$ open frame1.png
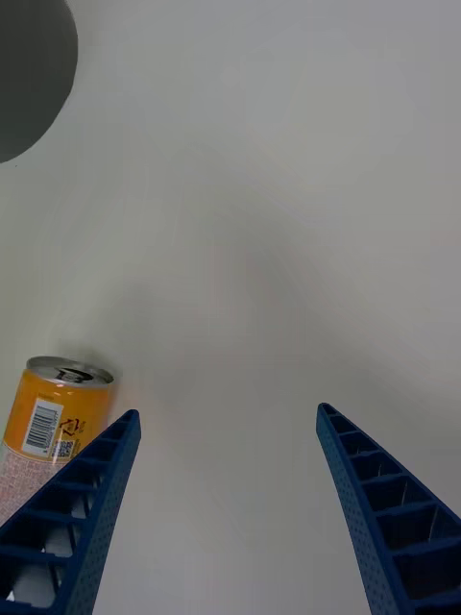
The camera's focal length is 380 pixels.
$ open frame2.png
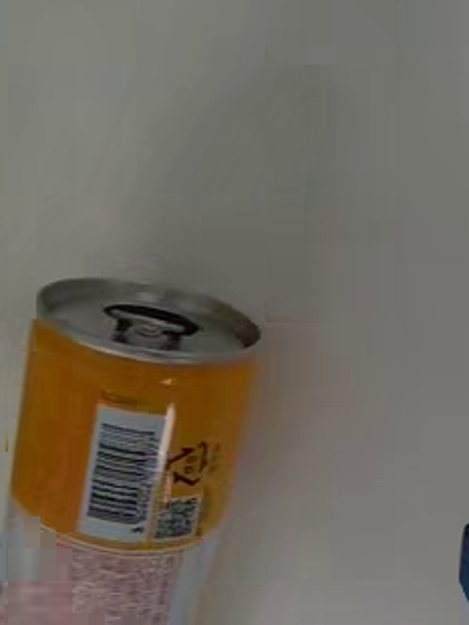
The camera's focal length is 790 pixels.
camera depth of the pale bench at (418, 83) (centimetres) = 17.7
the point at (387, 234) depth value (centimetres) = 18.5
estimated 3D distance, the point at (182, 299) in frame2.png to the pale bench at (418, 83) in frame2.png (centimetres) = 7.4
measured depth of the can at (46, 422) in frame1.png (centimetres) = 20.2
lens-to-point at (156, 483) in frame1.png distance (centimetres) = 23.4
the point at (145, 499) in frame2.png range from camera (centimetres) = 16.4
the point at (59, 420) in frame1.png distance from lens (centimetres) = 20.4
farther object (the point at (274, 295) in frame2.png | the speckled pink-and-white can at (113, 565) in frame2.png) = point at (274, 295) in frame2.png
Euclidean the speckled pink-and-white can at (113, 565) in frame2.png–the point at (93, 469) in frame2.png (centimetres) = 2.3
